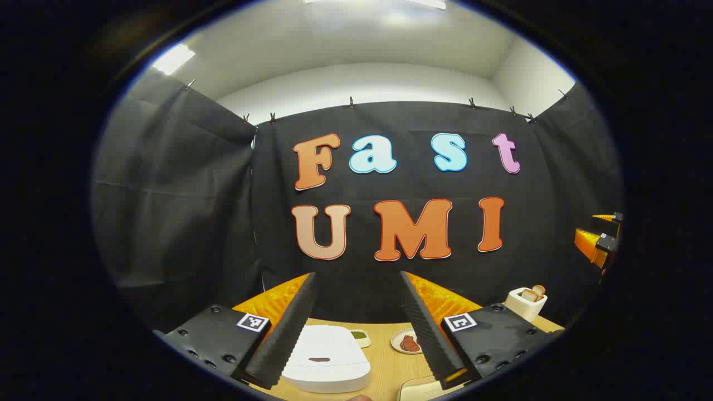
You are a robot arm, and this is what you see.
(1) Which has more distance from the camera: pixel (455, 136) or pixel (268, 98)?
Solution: Pixel (268, 98).
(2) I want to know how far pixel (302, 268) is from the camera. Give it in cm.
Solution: 88.7 cm.
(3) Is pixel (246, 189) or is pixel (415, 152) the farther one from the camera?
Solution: Pixel (246, 189).
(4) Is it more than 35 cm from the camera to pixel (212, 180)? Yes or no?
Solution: Yes.
